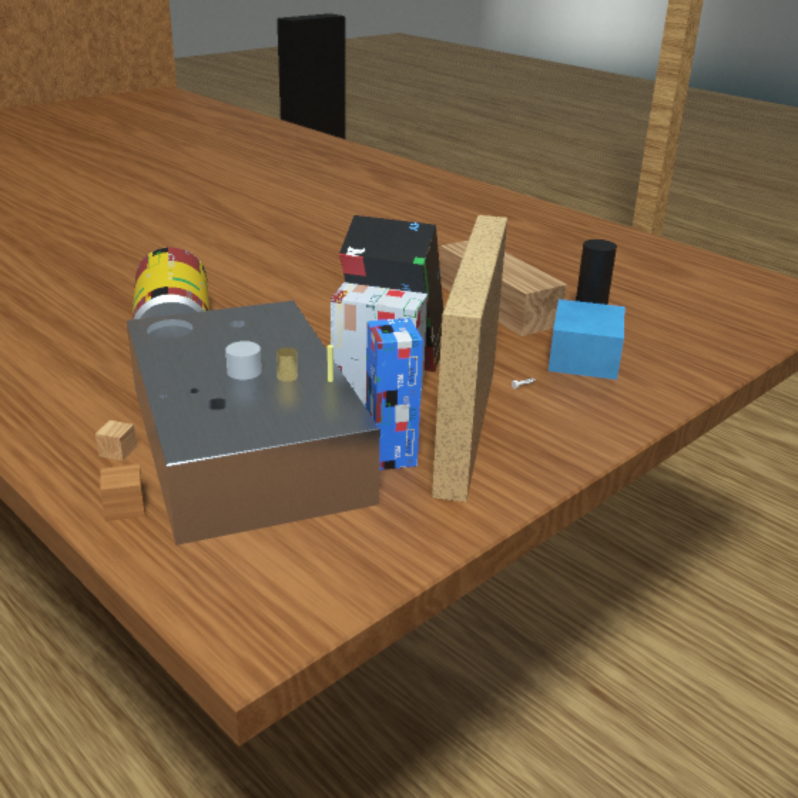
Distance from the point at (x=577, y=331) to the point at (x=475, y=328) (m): 0.243
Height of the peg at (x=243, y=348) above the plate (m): 0.018
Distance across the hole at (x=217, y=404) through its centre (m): 0.016
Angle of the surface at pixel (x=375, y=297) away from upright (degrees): 89
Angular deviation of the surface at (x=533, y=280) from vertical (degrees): 90
